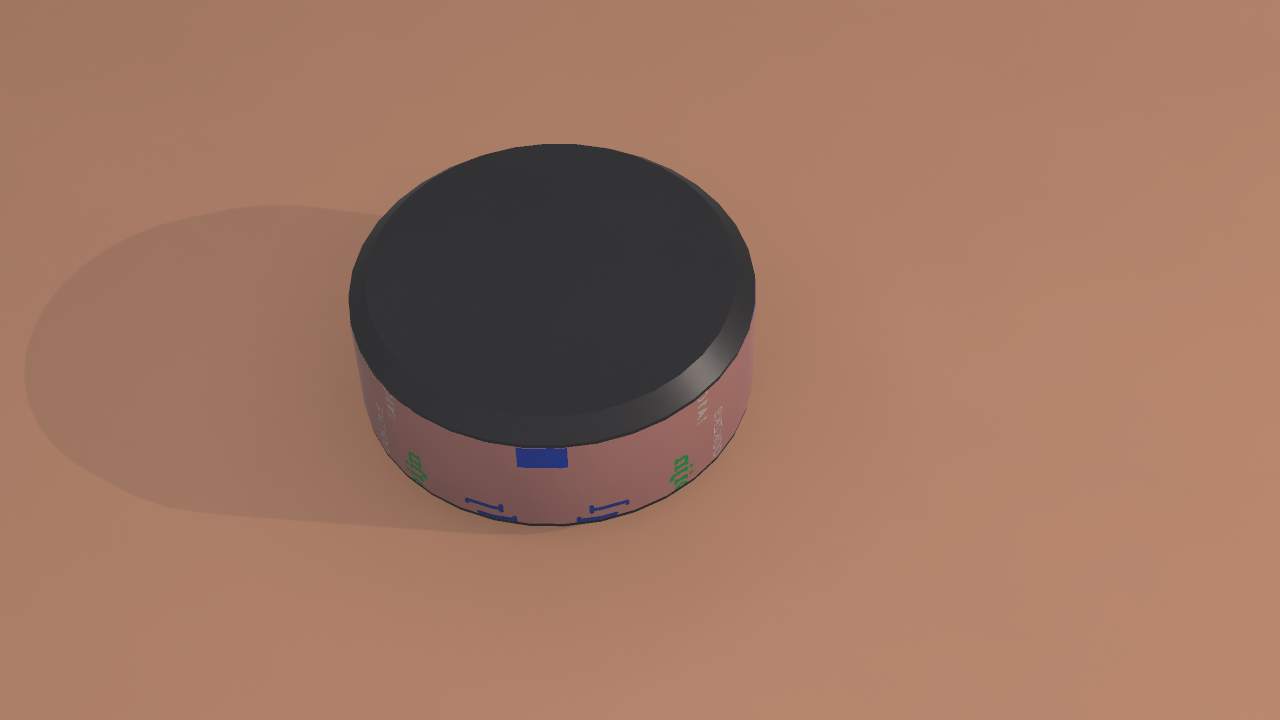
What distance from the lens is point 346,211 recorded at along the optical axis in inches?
19.65

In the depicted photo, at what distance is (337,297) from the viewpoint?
48.1 cm

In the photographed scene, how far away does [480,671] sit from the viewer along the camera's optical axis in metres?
0.416

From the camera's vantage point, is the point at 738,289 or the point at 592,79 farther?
the point at 592,79

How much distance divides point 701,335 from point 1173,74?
17.0 cm

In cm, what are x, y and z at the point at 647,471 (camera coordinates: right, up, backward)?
(0.2, -2.3, -42.8)

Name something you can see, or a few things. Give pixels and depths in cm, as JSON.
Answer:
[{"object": "can", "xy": [554, 333], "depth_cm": 42.7}]

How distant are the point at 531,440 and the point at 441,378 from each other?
0.89 inches

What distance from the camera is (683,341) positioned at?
42.5cm

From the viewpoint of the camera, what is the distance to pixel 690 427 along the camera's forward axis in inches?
16.79

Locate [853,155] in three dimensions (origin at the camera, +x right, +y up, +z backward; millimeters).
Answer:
(52, 49, -509)

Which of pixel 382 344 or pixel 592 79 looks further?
pixel 592 79

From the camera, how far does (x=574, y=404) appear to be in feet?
1.361

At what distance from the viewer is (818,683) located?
1.357 ft

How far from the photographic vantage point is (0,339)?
0.474 meters

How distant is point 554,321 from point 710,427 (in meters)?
0.039

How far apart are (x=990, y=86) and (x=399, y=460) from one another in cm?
18.4

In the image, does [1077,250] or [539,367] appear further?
[1077,250]
